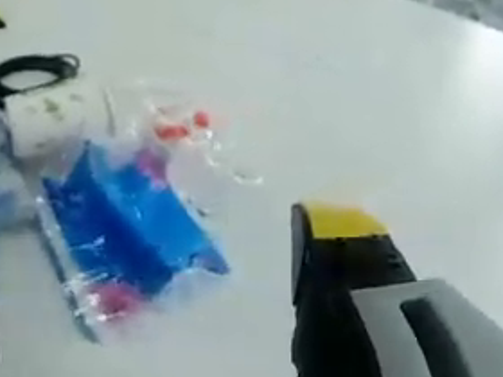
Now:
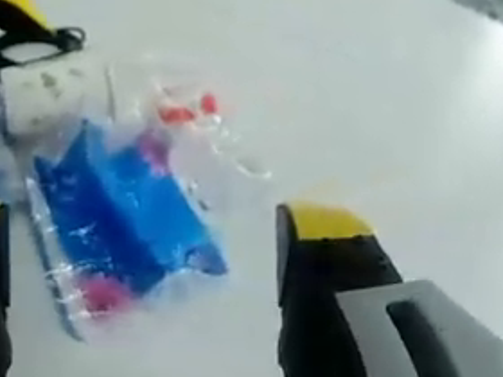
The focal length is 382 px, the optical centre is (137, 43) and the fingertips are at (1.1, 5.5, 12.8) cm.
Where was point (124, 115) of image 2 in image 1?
[123, 134]
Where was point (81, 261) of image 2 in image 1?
[93, 270]
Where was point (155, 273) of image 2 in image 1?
[163, 276]
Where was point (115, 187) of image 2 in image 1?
[120, 200]
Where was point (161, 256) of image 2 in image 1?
[168, 258]
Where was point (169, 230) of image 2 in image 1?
[172, 238]
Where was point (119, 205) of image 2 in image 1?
[124, 216]
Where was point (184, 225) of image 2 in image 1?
[184, 232]
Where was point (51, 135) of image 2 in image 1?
[55, 157]
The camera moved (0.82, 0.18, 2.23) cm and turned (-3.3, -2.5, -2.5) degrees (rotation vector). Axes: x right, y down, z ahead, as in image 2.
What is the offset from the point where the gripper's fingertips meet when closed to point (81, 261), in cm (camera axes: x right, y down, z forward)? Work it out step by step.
In image 1: (93, 270)
Lens distortion: too large to triangulate
Depth: about 20.3 cm
Right of the camera: about -3.4 cm
Down from the camera: about 13.3 cm
Offset = (right, down, depth) - fingertips = (-3.4, 13.3, 20.3) - (1.1, 5.5, 12.8) = (-4.5, 7.8, 7.5) cm
If I closed now, would that point be between the fingertips? no
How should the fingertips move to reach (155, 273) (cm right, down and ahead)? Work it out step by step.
In image 1: (163, 276)
Lens distortion: too large to triangulate
Depth: about 17.1 cm
Right of the camera: about 0.9 cm
Down from the camera: about 11.9 cm
Offset = (right, down, depth) - fingertips = (0.9, 11.9, 17.1) - (1.1, 5.5, 12.8) = (-0.2, 6.4, 4.3) cm
If I closed now, would that point be between the fingertips? no
